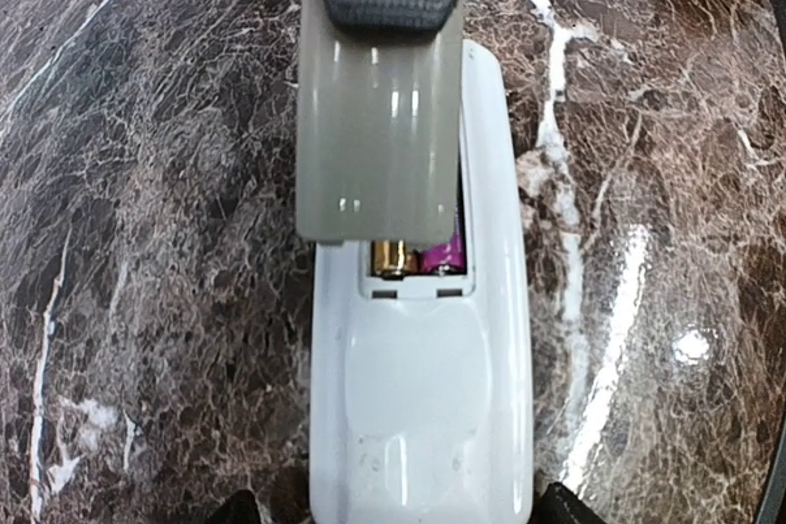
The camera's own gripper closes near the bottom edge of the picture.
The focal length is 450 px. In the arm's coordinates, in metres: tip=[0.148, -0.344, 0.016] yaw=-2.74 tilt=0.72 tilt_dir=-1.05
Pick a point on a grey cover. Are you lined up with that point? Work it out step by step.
Grey cover: at (374, 105)
Where the gripper would land if lowered straight down: (400, 512)
Gap right in the image ≈ 0.002 m
Gap up in the image ≈ 0.064 m
Image right, in the arm's axes = (cos(yaw), sin(yaw)) = (cos(-2.74), sin(-2.74)) = (-0.920, -0.391)
Image up, in the arm's axes = (-sin(yaw), cos(yaw)) = (0.391, -0.920)
Move = gap right · image right + gap up · image up = 0.002 · (-0.920, -0.391) + 0.064 · (0.391, -0.920) = (0.023, -0.060) m
New position = tip + move = (0.148, -0.344) + (0.023, -0.060) = (0.171, -0.404) m
Length of the move = √(0.023² + (-0.060)²) = 0.064 m
Lined up (within 0.02 m)? 0.064 ≥ 0.02, so no
